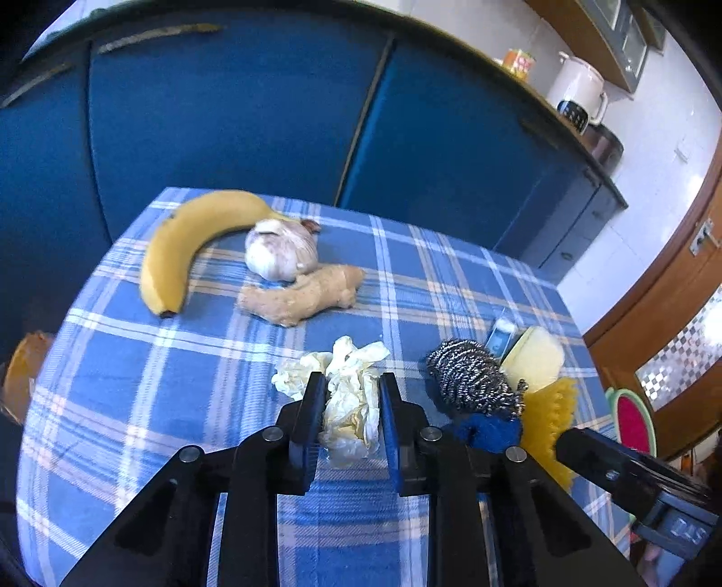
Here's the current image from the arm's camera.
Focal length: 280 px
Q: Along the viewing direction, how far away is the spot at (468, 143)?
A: About 387 mm
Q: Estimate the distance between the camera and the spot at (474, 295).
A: About 261 mm
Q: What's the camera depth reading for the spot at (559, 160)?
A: About 463 mm
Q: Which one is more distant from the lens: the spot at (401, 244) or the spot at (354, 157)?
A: The spot at (354, 157)
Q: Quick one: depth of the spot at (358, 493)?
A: About 124 mm
